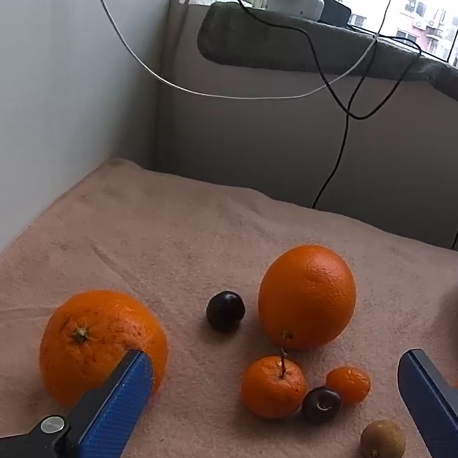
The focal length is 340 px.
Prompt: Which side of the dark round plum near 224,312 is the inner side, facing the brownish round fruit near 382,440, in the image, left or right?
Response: Right.

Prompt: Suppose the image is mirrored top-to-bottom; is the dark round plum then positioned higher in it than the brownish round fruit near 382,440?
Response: No.

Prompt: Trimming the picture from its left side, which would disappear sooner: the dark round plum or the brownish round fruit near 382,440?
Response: The dark round plum.

